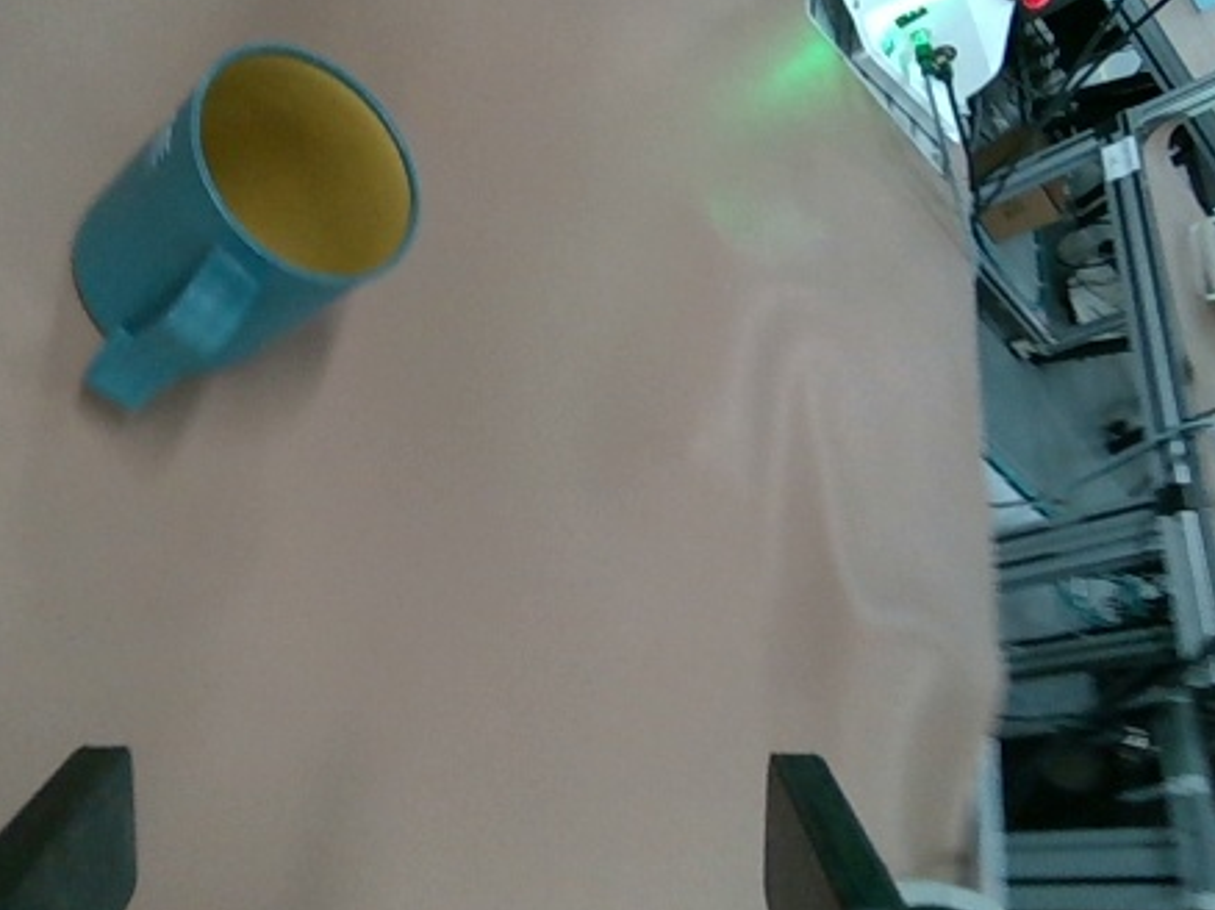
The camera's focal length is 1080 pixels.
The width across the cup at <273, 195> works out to 7.1 cm.
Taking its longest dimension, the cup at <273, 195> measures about 11.6 cm.
